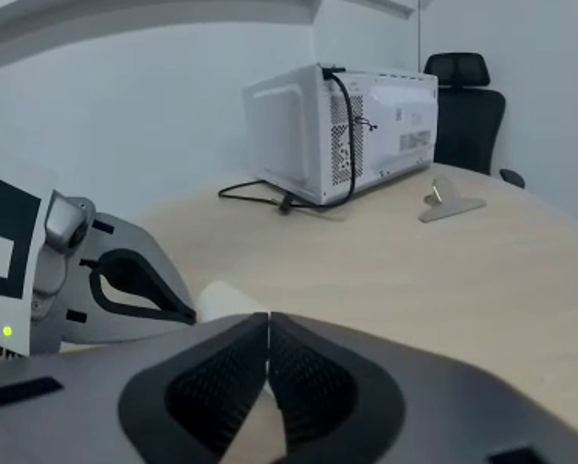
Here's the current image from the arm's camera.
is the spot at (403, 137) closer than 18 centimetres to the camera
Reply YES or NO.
NO.

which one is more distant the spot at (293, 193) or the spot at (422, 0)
The spot at (422, 0).

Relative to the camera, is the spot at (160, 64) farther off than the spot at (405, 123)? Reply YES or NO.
YES.

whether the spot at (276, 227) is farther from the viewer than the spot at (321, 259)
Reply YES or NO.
YES.

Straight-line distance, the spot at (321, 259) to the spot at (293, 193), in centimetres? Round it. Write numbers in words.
Twenty-one centimetres.

